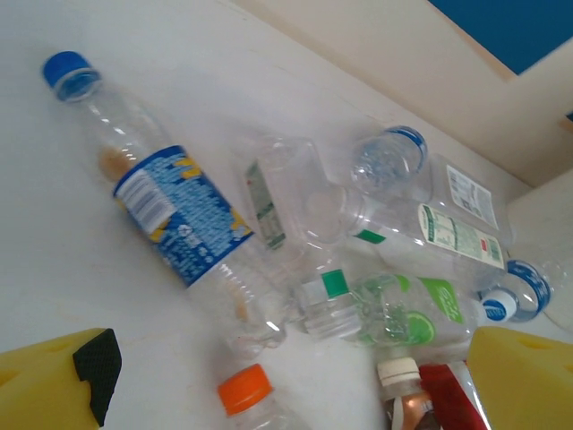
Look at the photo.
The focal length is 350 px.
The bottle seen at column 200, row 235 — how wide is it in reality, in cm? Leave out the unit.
5.1
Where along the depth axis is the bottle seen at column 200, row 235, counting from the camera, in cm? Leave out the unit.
20.9
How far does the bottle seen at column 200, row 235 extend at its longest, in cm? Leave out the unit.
23.2
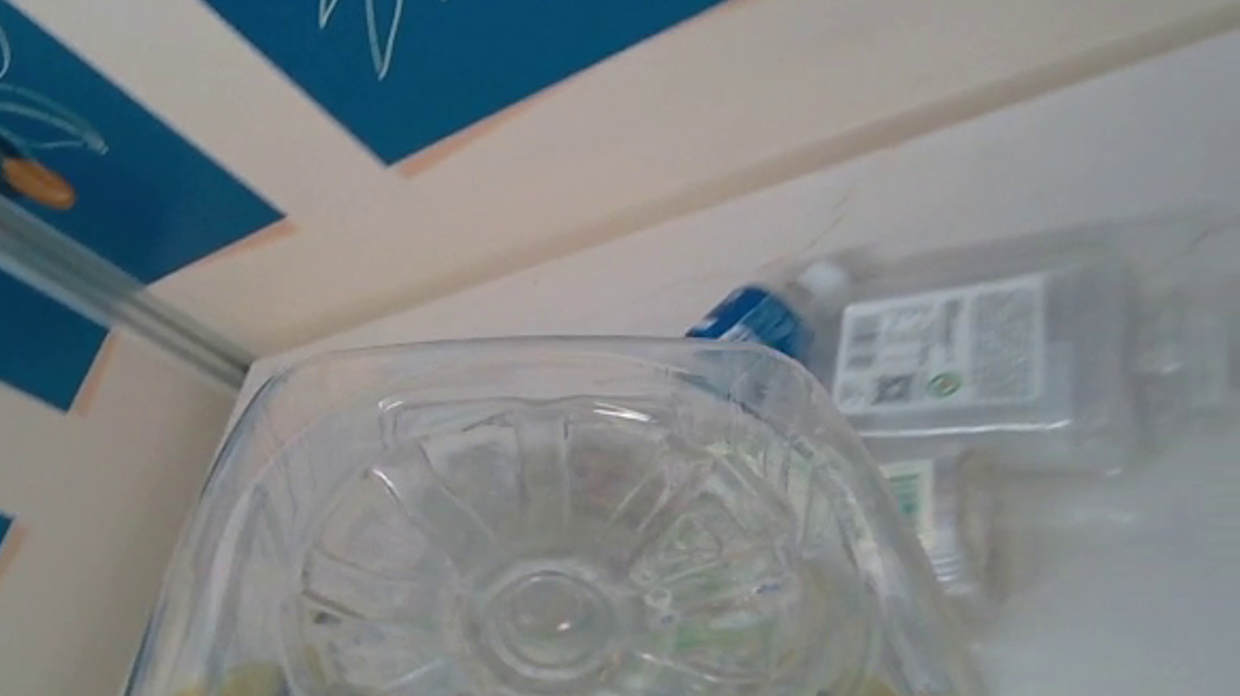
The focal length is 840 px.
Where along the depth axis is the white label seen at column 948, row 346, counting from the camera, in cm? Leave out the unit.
35.5
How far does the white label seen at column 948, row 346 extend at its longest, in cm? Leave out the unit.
8.3
